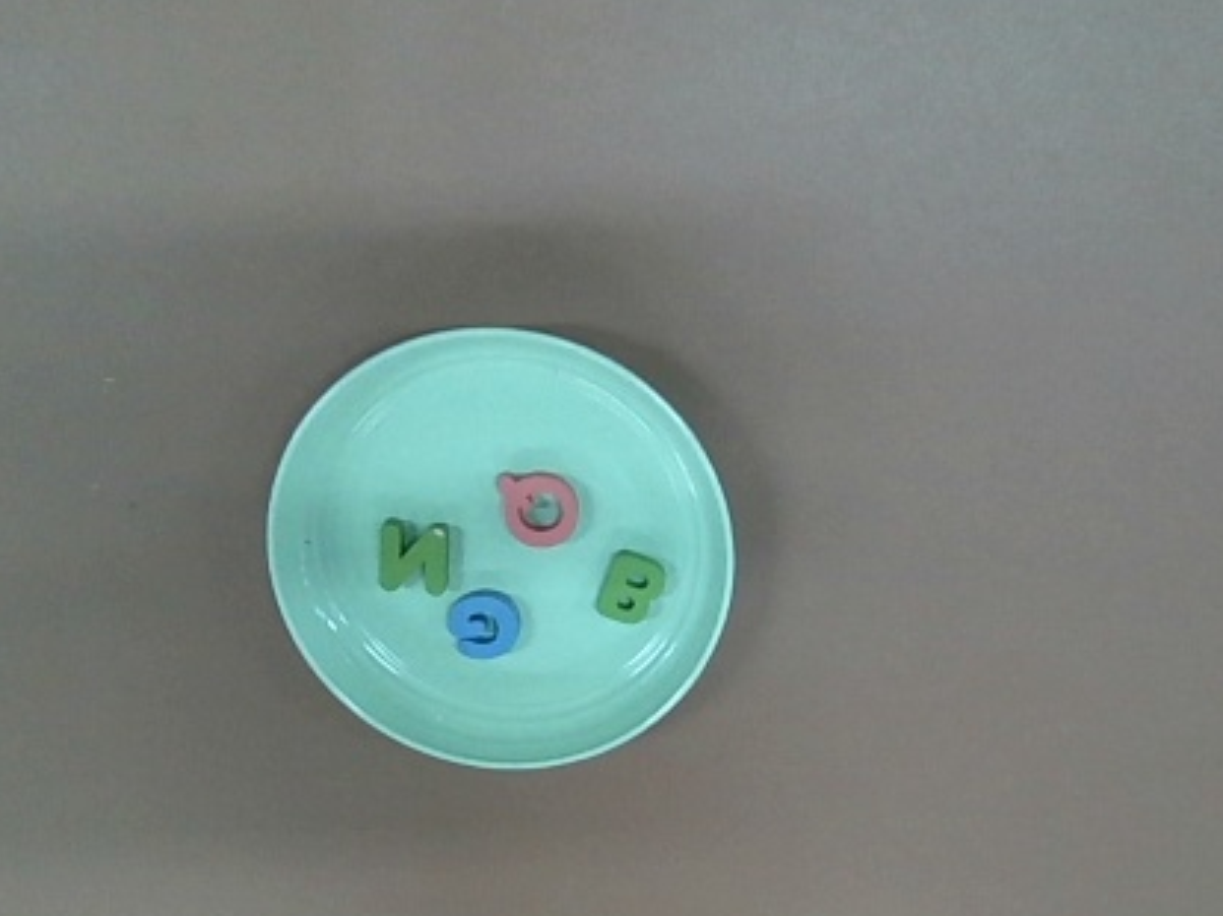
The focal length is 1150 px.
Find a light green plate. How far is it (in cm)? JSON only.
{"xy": [418, 432], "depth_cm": 48.7}
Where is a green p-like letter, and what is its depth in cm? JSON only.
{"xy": [409, 551], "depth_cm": 50.2}
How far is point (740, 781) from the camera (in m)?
0.55
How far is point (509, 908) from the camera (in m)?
0.58
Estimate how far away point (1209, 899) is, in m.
0.57
